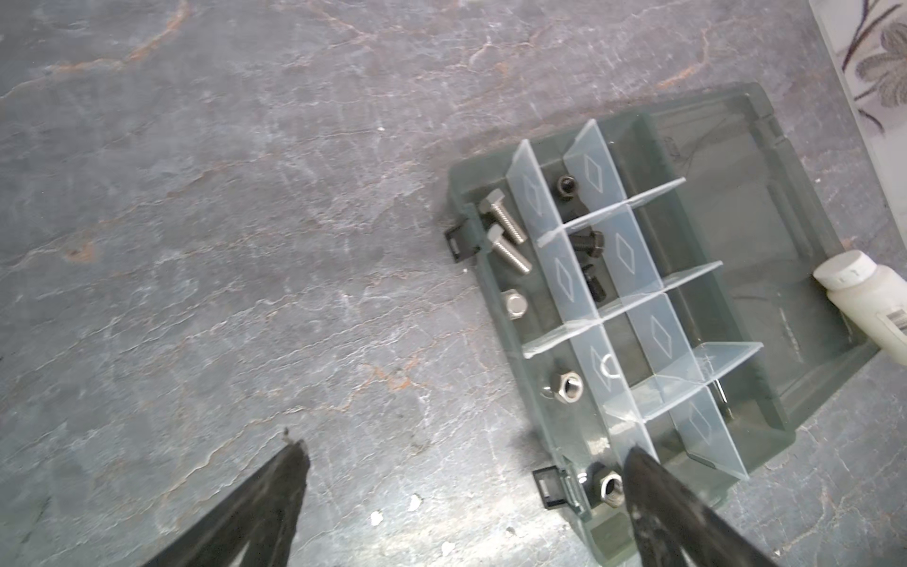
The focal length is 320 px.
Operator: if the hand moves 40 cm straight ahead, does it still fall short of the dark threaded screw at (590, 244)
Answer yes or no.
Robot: No
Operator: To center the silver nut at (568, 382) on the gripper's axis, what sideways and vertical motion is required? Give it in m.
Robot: Right: 0.092 m, down: 0.107 m
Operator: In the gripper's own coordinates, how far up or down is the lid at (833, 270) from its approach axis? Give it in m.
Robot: Down: 0.046 m
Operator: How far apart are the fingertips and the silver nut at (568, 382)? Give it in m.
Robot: 0.200 m
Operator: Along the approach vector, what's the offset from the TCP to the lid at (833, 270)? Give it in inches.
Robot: 8.8 in
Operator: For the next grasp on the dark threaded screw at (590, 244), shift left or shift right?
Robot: Right
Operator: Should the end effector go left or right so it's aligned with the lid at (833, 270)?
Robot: Right
